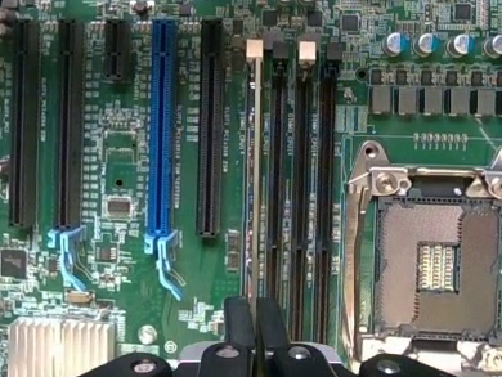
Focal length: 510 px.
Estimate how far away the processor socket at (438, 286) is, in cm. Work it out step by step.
True span ≈ 7.9 cm
Edge pixels: (437, 360), (442, 167)
Span in the image = √((442 - 437)² + (360 - 167)²) = 193 px
Depth = focal length × true span / span in the image = 510 × 7.9 / 193 = 20.9 cm
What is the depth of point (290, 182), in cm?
21.5
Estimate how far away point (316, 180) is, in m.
0.214
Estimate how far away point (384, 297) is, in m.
0.211
